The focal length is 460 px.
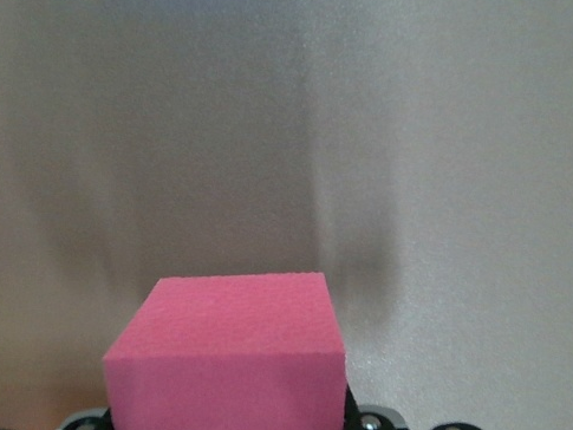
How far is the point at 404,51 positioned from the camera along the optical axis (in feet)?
0.561

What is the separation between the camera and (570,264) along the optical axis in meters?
0.175

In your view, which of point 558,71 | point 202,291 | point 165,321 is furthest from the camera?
point 558,71

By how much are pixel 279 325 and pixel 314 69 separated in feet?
0.328

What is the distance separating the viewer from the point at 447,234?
0.575ft

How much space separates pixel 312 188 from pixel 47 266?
111 mm

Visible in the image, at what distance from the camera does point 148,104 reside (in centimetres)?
17.5

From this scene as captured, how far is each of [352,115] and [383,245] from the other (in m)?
0.051

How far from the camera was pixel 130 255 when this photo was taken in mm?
179

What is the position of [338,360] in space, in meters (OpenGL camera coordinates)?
(0.012, -0.033, -0.105)

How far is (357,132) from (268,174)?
37mm

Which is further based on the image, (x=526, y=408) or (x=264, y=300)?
(x=526, y=408)

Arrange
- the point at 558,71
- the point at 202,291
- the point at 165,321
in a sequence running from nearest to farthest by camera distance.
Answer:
1. the point at 165,321
2. the point at 202,291
3. the point at 558,71

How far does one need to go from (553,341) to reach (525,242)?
0.040 metres

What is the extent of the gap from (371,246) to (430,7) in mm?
92

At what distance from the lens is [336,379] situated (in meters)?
0.106

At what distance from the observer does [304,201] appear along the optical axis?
17.6cm

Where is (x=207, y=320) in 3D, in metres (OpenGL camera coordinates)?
(-0.021, -0.028, -0.123)

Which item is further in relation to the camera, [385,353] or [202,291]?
[385,353]

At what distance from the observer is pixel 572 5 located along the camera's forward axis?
0.552 ft

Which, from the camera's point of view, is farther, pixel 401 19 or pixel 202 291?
pixel 401 19

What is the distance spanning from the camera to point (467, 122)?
6.78 inches

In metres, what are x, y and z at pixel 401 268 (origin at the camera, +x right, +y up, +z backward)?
(0.044, -0.021, -0.177)
